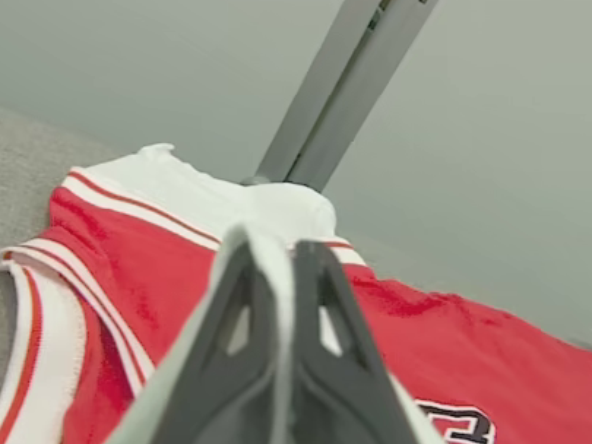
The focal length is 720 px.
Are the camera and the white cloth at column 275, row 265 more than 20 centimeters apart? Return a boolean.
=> False
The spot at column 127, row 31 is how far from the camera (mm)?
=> 642
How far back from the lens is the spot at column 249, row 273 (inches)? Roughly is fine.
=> 4
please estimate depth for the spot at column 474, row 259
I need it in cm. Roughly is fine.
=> 83
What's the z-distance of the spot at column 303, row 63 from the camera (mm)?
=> 677
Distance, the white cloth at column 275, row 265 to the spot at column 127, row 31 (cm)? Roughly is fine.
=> 59
